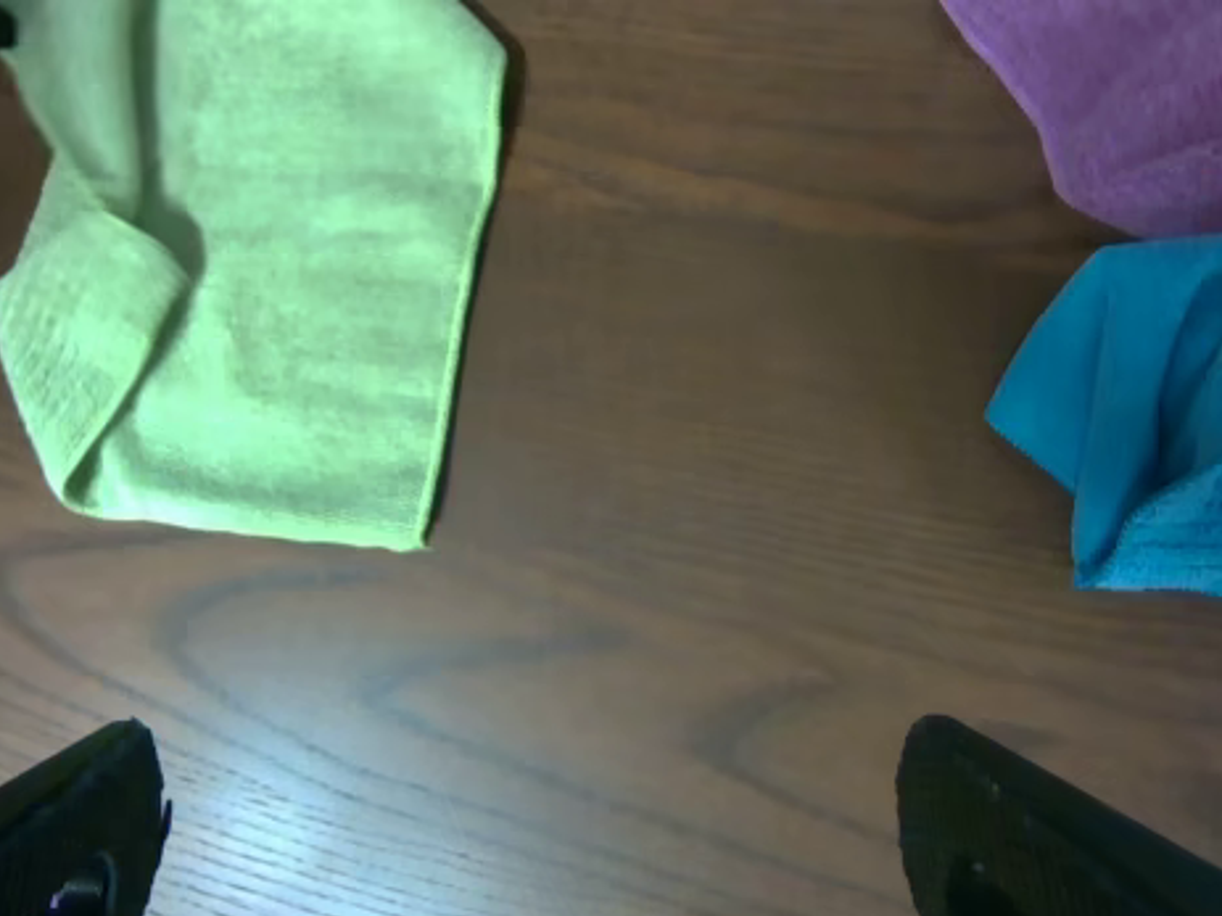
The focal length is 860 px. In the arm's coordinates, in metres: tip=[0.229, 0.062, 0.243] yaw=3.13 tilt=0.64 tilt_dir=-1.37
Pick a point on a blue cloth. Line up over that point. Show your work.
Blue cloth: pixel (1186, 386)
Spot straight below the gripper: (619, 683)
Offset right in the picture ≈ 0.195 m
Offset up in the picture ≈ 0.101 m
Picture right, in the arm's axes = (cos(yaw), sin(yaw)) = (cos(3.13), sin(3.13)) = (-1.000, 0.012)
Picture up, in the arm's axes = (-sin(yaw), cos(yaw)) = (-0.012, -1.000)
Move = offset right × picture right + offset up × picture up = 0.195 × (-1.000, 0.012) + 0.101 × (-0.012, -1.000) = (-0.196, -0.099) m
Goal = tip + move = (0.229, 0.062) + (-0.196, -0.099) = (0.033, -0.037) m
Length of the move = √((-0.196)² + (-0.099)²) = 0.220 m
Lined up to begin with (within 0.02 m)? 0.220 ≥ 0.02, so no
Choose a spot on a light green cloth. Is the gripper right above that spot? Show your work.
Light green cloth: pixel (228, 302)
Spot straight below the gripper: (619, 683)
Offset right in the picture ≈ -0.177 m
Offset up in the picture ≈ 0.170 m
Picture right, in the arm's axes = (cos(yaw), sin(yaw)) = (cos(3.13), sin(3.13)) = (-1.000, 0.012)
Picture up, in the arm's axes = (-sin(yaw), cos(yaw)) = (-0.012, -1.000)
Move = offset right × picture right + offset up × picture up = -0.177 × (-1.000, 0.012) + 0.170 × (-0.012, -1.000) = (0.175, -0.172) m
Goal = tip + move = (0.229, 0.062) + (0.175, -0.172) = (0.404, -0.110) m
Length of the move = √(0.175² + (-0.172)²) = 0.245 m
Lined up (within 0.02 m)? 0.245 ≥ 0.02, so no
